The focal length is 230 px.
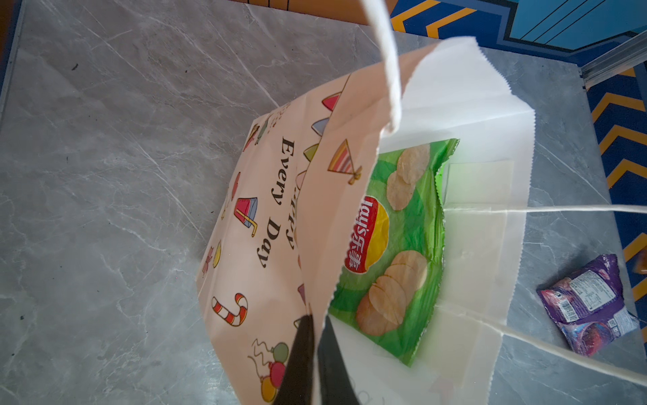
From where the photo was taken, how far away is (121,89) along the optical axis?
0.338 metres

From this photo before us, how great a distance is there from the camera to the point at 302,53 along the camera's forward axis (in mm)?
411

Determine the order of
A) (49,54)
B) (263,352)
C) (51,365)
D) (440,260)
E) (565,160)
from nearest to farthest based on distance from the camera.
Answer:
(263,352) → (440,260) → (51,365) → (49,54) → (565,160)

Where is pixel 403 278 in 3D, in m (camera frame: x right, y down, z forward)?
(0.071, 0.060, 0.184)

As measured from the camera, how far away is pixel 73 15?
1.120ft

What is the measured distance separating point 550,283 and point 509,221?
1.422ft

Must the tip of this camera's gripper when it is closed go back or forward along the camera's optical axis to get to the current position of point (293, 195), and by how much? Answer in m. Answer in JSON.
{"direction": "forward", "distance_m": 0.036}

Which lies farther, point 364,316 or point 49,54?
point 49,54

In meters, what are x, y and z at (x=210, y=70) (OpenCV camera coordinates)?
(-0.172, -0.195, 0.371)

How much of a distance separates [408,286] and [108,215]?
0.382m

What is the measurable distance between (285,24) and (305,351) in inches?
19.05

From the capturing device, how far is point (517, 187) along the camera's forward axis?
0.548 ft

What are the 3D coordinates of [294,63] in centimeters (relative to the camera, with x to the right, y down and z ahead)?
(-3.8, -22.4, 40.4)

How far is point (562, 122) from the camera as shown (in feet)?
1.712

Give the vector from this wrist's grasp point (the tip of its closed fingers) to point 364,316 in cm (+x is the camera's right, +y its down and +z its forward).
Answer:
(4.2, 4.1, 9.6)

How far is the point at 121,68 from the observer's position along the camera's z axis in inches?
13.51

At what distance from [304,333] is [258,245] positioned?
74mm

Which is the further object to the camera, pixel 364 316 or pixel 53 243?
pixel 53 243

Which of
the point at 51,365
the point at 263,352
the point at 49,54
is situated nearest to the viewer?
the point at 263,352

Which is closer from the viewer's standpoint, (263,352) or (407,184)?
(263,352)

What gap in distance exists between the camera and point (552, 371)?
40.8 centimetres

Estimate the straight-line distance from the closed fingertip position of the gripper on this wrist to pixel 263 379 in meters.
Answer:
0.049

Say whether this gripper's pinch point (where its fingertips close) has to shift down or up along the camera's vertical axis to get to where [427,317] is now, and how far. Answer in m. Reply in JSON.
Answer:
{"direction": "down", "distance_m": 0.035}

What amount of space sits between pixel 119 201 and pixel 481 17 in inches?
28.20

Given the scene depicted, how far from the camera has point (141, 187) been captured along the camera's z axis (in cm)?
32.2

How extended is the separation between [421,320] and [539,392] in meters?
0.444

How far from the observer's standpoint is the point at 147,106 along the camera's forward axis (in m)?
0.342
